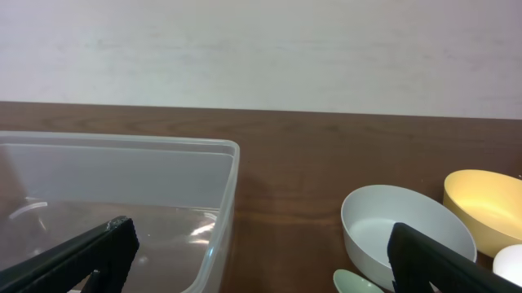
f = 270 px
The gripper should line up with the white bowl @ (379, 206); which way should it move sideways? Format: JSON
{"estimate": "right"}
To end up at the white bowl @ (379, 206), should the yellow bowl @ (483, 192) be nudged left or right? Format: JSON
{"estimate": "left"}
